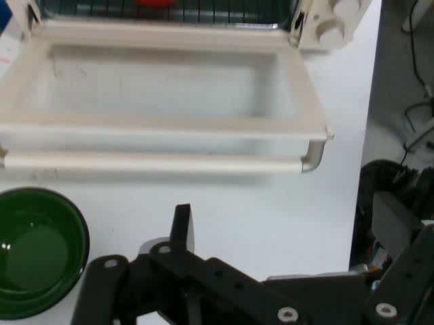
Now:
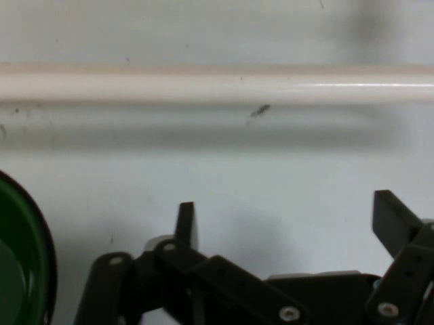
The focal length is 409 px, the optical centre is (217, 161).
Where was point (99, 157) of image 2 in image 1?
[115, 193]
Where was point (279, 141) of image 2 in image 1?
[207, 187]
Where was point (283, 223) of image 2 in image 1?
[206, 229]
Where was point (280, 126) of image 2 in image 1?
[208, 179]
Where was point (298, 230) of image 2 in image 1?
[213, 232]
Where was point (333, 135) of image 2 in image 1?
[235, 184]
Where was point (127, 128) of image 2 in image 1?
[130, 178]
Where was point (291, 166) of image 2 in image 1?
[212, 200]
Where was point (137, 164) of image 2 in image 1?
[134, 197]
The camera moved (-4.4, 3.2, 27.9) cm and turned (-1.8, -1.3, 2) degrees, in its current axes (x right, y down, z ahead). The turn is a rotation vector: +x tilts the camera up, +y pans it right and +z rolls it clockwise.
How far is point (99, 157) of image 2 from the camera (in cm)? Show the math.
Match in image 1: (115, 193)
Lens distortion: small
With the camera's turn undone = (115, 193) rotated by (1.8, 1.3, -2) degrees = (126, 183)
Disparity in x = 126 - 99 = 27 px
Pixels from centre = 126 - 217 = -91 px
Depth = (focal length * move right - pixels from centre * move ahead) / disparity = (409 * (-4.4) - (-91) * 27.9) / 27 = (-1799.6 - (-2538.9)) / 27 = 739.3 / 27 = 27.4 cm
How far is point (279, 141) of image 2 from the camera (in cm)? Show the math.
Match in image 1: (207, 187)
Lens distortion: small
With the camera's turn undone = (207, 187) rotated by (1.8, 1.3, -2) degrees = (217, 174)
Disparity in x = 217 - 279 = -62 px
Pixels from centre = 217 - 217 = 0 px
Depth = (focal length * move right - pixels from centre * move ahead) / disparity = (409 * (-4.4) - 0 * 27.9) / (-62) = (-1799.6 - 0) / (-62) = -1799.6 / (-62) = 29.0 cm
